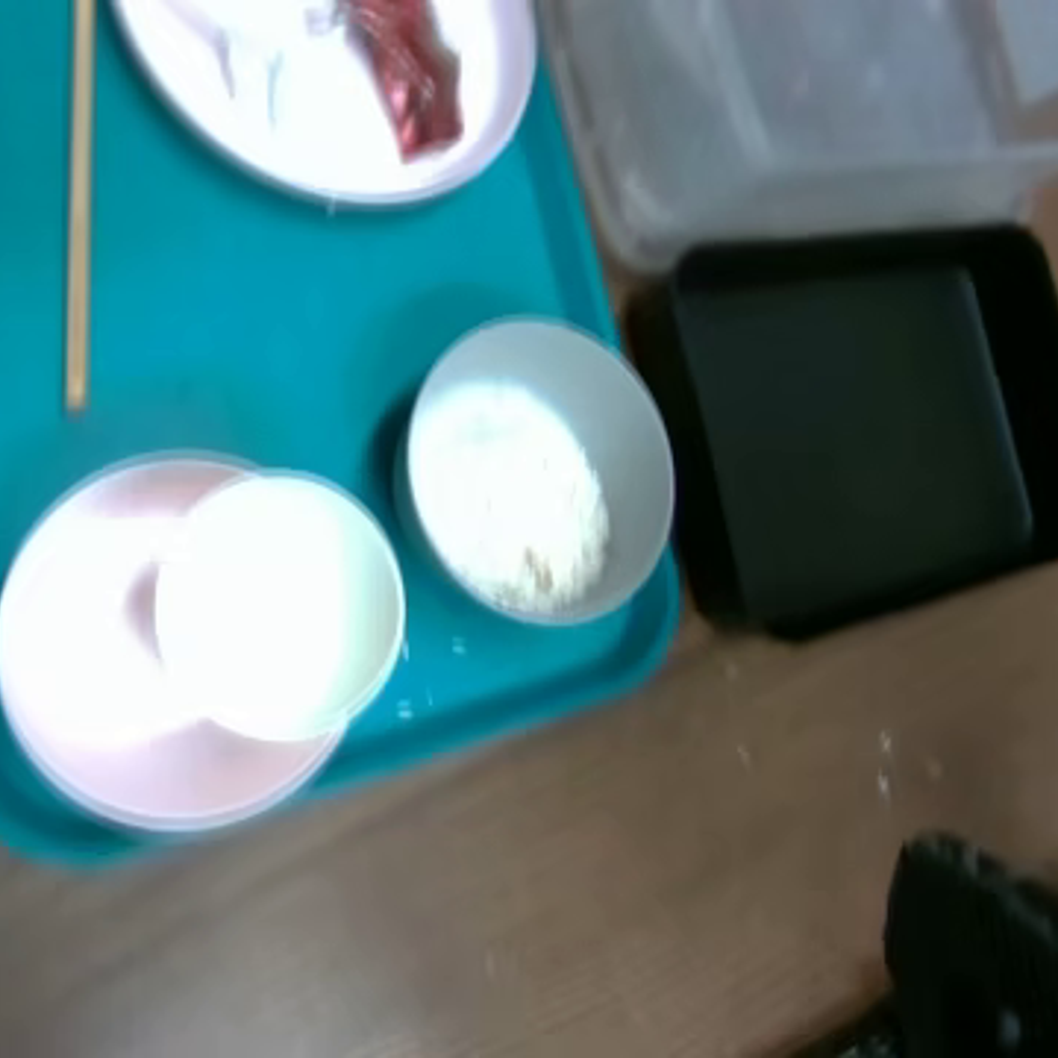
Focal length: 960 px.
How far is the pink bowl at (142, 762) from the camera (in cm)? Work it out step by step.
Physical span ≈ 11.7 cm
Opposite edges: (91, 481), (207, 826)
Span in the image = √((207 - 91)² + (826 - 481)²) = 364 px
Distance from the camera = focal length × physical span / span in the image = 960 × 11.7 / 364 = 30.9 cm
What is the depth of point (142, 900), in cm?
34.1
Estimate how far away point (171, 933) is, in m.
0.343
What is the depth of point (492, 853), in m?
0.396
